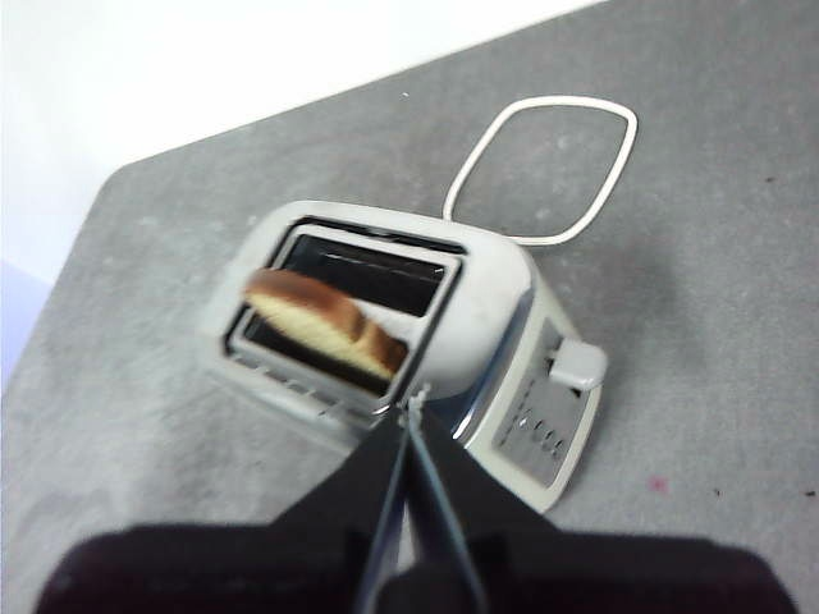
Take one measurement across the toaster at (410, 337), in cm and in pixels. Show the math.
Actual span ≈ 29.6 cm
Opposite edges: (222, 278), (599, 398)
Span in pixels = √((599 - 222)² + (398 - 278)²) = 396 px
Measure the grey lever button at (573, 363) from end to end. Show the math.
Actual span ≈ 2.9 cm
Opposite edges: (555, 357), (604, 374)
Span in pixels = √((604 - 555)² + (374 - 357)²) = 52 px
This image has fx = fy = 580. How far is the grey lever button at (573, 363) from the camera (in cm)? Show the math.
Depth = focal length × actual span / span in pixels = 580 × 2.9 / 52 = 32.3 cm
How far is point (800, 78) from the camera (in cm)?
49.4
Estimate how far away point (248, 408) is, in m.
0.629
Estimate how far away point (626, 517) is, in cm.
40.6
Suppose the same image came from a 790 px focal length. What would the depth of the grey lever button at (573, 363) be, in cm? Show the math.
Depth = focal length × actual span / span in pixels = 790 × 2.9 / 52 = 44.1 cm
